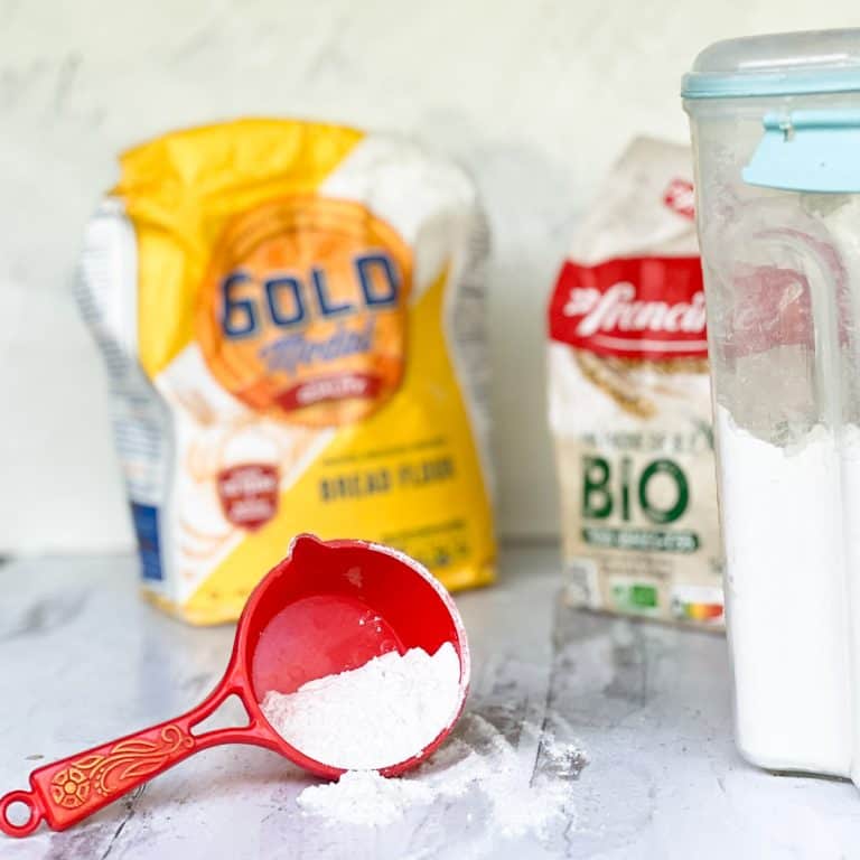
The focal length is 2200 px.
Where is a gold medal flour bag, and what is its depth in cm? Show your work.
Position in the image: (290, 353)
Edges: (259, 120), (321, 536)
Apparent size = √((321 − 259)² + (536 − 120)²) = 421 px
Real size ≈ 20.6 cm
Depth = focal length × real size / apparent size = 2200 × 20.6 / 421 = 107.6 cm
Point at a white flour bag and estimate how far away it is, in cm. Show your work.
Position in the image: (636, 400)
Edges: (633, 145), (643, 615)
Apparent size = √((643 − 633)² + (615 − 145)²) = 470 px
Real size ≈ 22.2 cm
Depth = focal length × real size / apparent size = 2200 × 22.2 / 470 = 103.9 cm
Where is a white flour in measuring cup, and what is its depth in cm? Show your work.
Position in the image: (372, 709)
Edges: (280, 734), (459, 686)
Apparent size = √((459 − 280)² + (734 − 686)²) = 185 px
Real size ≈ 7.5 cm
Depth = focal length × real size / apparent size = 2200 × 7.5 / 185 = 89.2 cm
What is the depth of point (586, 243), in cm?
104.7
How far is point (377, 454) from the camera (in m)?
1.09
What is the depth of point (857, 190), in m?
0.79
